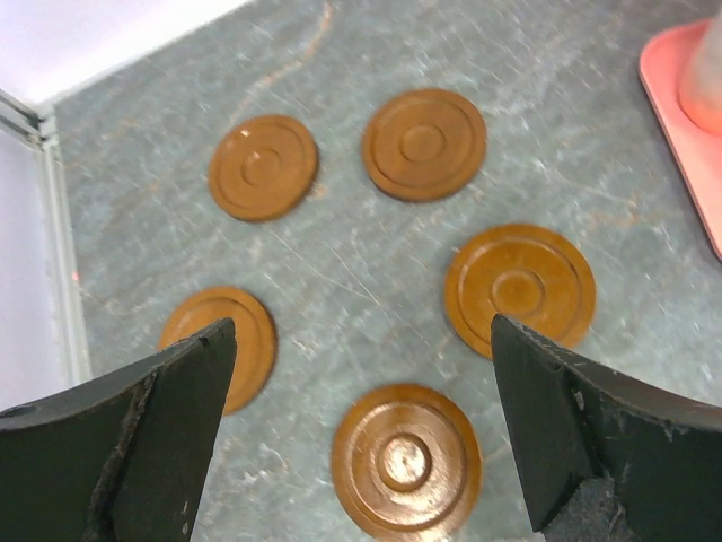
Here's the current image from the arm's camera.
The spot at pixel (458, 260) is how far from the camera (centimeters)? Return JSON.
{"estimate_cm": 34.8}
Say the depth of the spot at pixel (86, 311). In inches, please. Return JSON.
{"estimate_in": 16.8}
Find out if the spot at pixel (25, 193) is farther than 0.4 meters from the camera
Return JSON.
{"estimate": true}
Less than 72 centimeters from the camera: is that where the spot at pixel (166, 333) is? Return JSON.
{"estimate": true}
